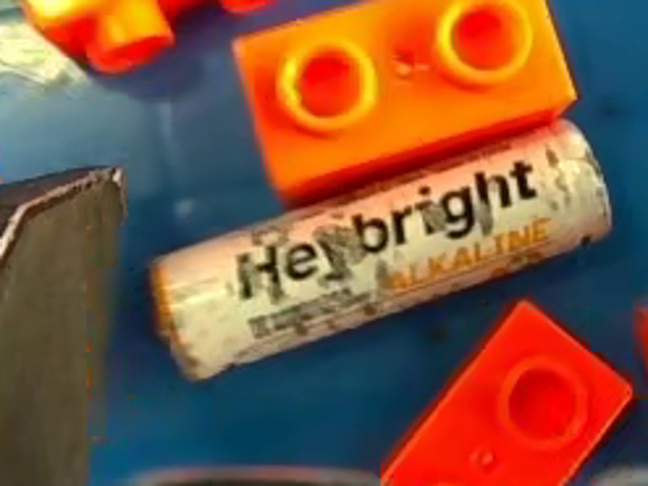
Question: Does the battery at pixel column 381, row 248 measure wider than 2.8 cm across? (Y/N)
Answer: N

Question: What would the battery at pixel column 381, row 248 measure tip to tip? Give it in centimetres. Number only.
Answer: 4.9

